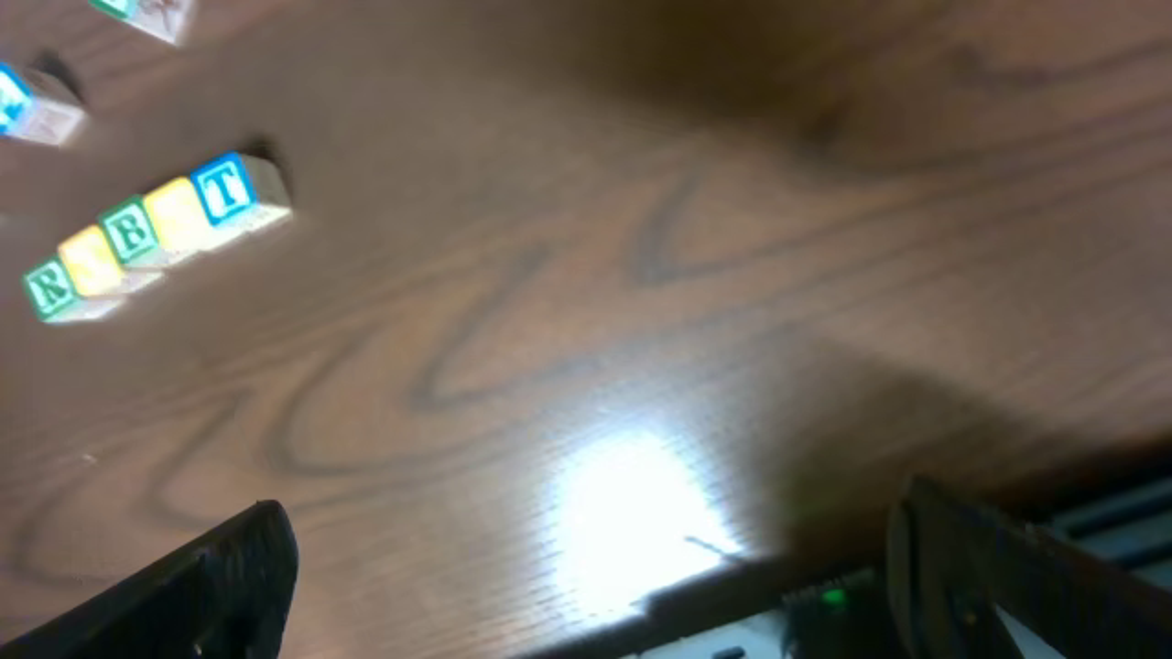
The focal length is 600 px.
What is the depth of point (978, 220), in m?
0.270
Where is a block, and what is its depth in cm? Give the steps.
Pixel: (43, 116)
Edges: (32, 141), (46, 73)
Span in pixels = sqrt((46 - 32)**2 + (141 - 73)**2) = 69 px
True span ~ 3.9 cm
Depth = focal length * true span / span in pixels = 600 * 3.9 / 69 = 33.9 cm
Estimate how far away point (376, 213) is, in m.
0.319
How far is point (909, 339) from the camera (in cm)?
27.9
